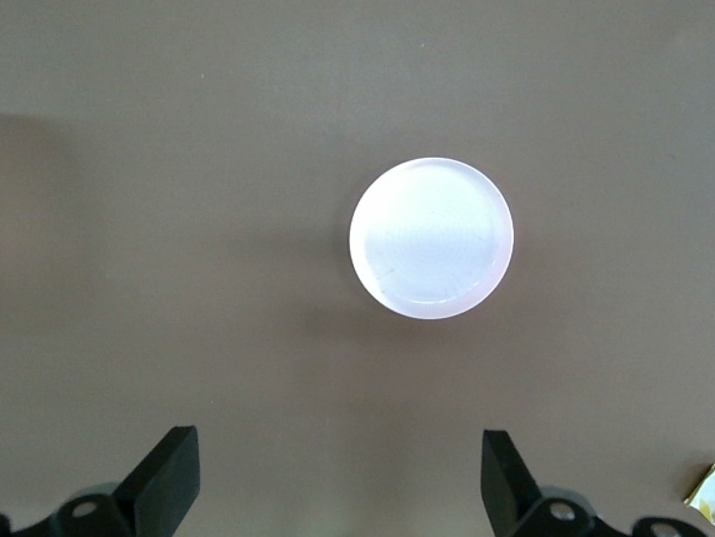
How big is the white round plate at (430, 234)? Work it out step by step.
True span ≈ 18.4 cm
Edges: (350, 238), (513, 238)
Span in the image = 513 - 350 = 163 px
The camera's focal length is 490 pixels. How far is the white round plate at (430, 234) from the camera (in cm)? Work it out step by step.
Depth = focal length · true span / span in the image = 490 · 18.4 / 163 = 55.3 cm
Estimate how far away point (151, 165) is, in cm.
54.3
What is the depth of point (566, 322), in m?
0.583
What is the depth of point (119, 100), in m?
0.527
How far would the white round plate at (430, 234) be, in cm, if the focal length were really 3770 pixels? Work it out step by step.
Depth = focal length · true span / span in the image = 3770 · 18.4 / 163 = 425.6 cm
